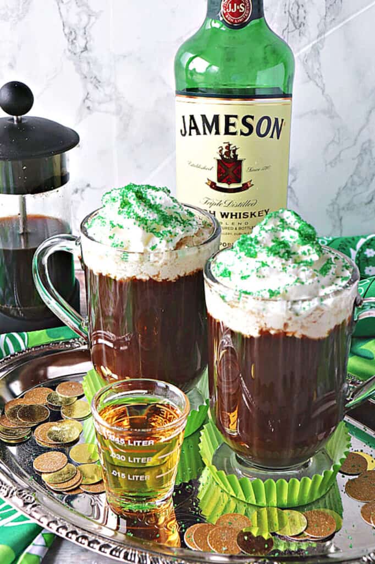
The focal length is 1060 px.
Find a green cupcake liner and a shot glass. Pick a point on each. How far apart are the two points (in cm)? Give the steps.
Green cupcake liner: at (280, 486), depth ≈ 52.7 cm
Shot glass: at (139, 442), depth ≈ 52.1 cm
Gap across the image ≈ 7.4 cm
Depth gap = 52.7 - 52.1 = 0.6 cm
Distance = √(gap across the image² + depth gap²) = √(7.4² + 0.6²) = 7.4 cm
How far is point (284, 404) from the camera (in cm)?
51.7
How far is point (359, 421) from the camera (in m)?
0.61
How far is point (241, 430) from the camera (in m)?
0.53
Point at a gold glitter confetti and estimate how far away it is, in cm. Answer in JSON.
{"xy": [60, 475], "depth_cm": 55.4}
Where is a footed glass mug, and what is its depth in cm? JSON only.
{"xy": [137, 305], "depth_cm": 56.2}
